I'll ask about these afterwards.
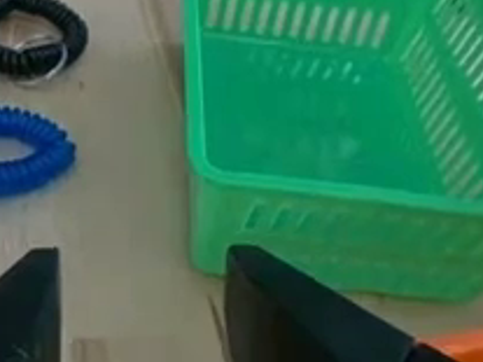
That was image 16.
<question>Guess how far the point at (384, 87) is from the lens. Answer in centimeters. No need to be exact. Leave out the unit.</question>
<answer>33</answer>
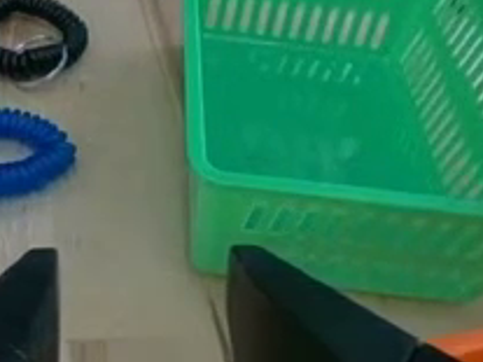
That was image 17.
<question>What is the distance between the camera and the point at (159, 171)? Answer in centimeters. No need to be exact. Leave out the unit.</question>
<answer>27</answer>
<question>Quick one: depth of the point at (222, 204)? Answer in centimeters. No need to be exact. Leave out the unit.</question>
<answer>20</answer>
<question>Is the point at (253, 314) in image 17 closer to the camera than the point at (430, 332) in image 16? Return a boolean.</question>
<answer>true</answer>
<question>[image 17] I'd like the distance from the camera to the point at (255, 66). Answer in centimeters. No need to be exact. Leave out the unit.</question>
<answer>32</answer>
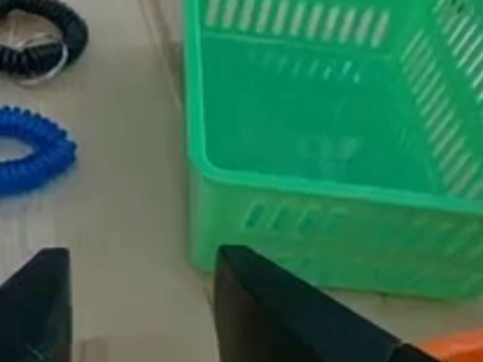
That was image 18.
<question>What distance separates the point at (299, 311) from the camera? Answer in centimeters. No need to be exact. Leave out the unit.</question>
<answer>9</answer>
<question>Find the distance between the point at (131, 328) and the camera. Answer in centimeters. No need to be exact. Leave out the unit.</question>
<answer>22</answer>
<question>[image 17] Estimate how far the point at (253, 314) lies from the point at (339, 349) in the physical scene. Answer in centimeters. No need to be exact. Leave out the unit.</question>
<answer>2</answer>
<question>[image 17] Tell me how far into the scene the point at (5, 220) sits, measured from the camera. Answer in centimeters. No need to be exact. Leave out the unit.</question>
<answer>24</answer>
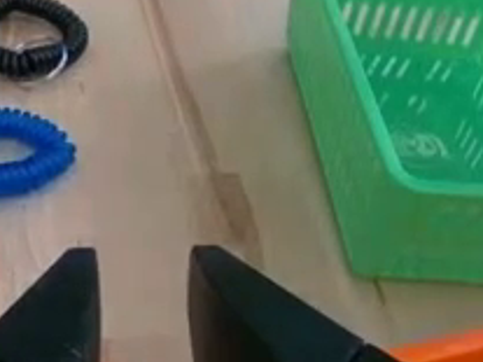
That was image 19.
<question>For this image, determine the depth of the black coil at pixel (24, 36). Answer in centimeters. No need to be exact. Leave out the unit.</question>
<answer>30</answer>
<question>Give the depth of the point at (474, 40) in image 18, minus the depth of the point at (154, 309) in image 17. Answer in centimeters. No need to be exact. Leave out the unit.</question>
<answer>6</answer>
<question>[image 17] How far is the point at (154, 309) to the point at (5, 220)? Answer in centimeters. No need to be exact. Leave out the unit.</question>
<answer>6</answer>
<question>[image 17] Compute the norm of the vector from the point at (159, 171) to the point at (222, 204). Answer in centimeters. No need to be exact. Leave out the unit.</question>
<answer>7</answer>
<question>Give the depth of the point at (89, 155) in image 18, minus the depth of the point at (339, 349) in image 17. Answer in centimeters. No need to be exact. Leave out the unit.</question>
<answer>19</answer>
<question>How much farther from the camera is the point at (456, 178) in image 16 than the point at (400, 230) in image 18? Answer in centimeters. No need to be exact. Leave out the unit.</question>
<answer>7</answer>
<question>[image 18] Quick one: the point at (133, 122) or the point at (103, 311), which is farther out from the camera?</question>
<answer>point at (133, 122)</answer>
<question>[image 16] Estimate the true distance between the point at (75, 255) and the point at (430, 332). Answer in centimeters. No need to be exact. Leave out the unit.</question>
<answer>11</answer>
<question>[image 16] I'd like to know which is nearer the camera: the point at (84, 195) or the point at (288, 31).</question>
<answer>point at (84, 195)</answer>
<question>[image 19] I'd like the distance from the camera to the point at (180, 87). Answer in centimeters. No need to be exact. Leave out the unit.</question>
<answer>30</answer>
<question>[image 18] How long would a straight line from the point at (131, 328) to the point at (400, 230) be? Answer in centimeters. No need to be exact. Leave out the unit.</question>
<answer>8</answer>
